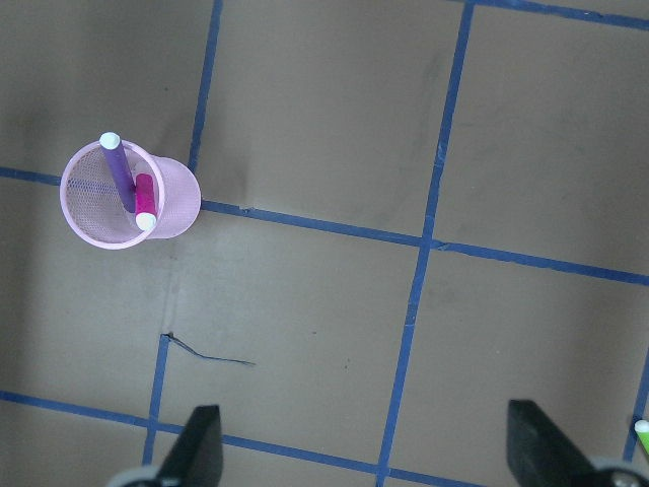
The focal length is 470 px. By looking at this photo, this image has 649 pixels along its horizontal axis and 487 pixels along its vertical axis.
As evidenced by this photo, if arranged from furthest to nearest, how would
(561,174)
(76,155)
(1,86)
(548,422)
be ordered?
1. (1,86)
2. (561,174)
3. (76,155)
4. (548,422)

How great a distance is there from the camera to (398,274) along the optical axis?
0.474 m

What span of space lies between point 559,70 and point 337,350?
13.78 inches

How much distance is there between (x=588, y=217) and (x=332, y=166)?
25.6 centimetres

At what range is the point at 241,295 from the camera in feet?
1.594

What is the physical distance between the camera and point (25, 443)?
1.678ft

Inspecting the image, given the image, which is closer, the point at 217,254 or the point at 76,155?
the point at 76,155

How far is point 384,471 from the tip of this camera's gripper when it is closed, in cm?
37.6

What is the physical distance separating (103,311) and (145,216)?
17.8 centimetres

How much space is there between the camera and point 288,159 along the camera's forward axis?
18.67 inches

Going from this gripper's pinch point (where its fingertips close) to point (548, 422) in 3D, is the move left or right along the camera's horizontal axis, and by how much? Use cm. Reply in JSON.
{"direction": "right", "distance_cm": 4.8}

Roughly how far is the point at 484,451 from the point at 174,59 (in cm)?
50.7

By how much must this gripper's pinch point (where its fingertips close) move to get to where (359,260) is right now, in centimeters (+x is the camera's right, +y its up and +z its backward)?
(2.1, 4.1, -31.6)

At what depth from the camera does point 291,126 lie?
0.472 metres

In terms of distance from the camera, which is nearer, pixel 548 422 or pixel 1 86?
pixel 548 422

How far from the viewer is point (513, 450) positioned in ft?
0.461

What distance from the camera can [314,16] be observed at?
18.26 inches

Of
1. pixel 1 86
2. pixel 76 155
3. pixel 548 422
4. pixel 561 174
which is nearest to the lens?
pixel 548 422

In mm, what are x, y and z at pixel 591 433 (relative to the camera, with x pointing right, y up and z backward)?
(267, -191, -472)

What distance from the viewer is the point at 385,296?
0.477m

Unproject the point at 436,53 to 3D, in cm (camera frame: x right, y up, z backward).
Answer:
(10.7, 18.5, -45.9)

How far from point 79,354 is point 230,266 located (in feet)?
0.625

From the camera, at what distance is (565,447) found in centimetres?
11.5

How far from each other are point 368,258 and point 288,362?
136mm

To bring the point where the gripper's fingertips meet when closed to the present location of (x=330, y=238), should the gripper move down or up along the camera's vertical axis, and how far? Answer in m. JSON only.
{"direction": "up", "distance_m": 0.062}

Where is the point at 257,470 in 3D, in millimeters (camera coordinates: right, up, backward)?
(-73, -239, -496)
